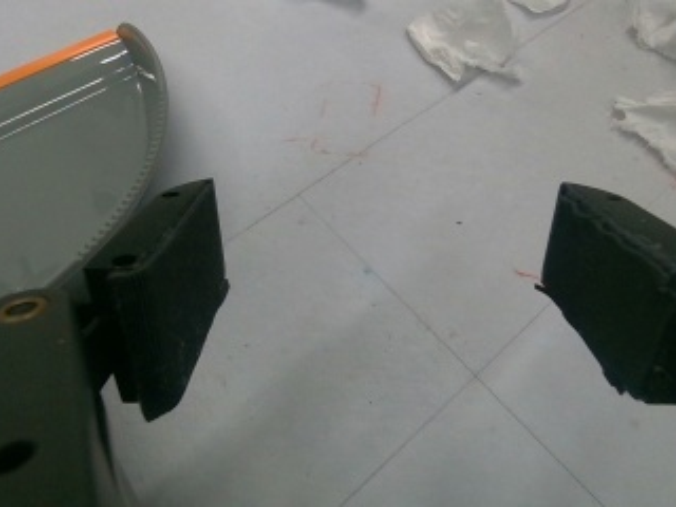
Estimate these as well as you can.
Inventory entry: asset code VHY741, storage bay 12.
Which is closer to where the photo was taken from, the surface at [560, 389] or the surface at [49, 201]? The surface at [560, 389] is closer.
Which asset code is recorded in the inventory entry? VHY741
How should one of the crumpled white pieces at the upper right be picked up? Pinch gently to avoid tearing.
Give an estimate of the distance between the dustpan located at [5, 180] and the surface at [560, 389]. I get 22.3 centimetres.
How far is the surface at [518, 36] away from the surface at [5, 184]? About 23.6 centimetres apart.
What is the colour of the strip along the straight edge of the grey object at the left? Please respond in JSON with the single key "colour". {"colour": "orange"}
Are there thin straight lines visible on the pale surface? Yes, thin straight lines cross the pale surface.
